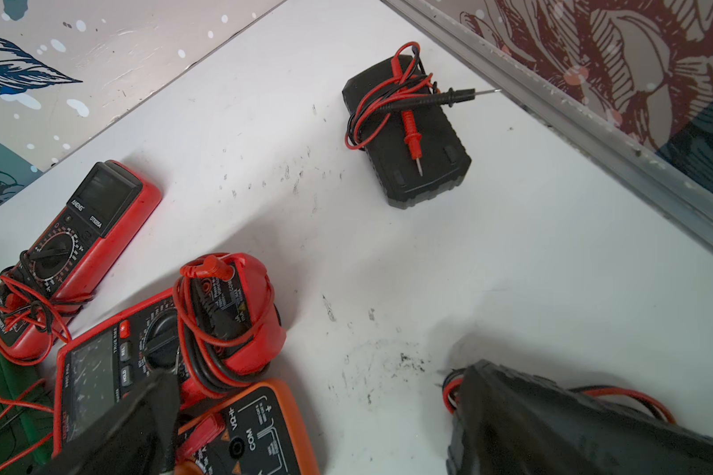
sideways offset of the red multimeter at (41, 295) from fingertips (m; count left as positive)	0.236
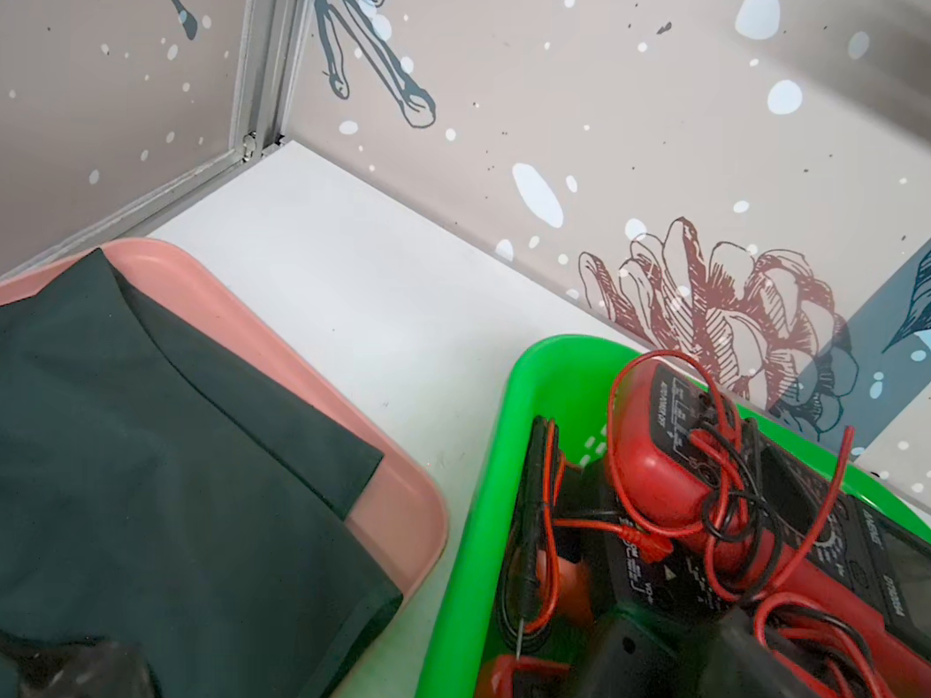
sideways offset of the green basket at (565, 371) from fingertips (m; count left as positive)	-0.074
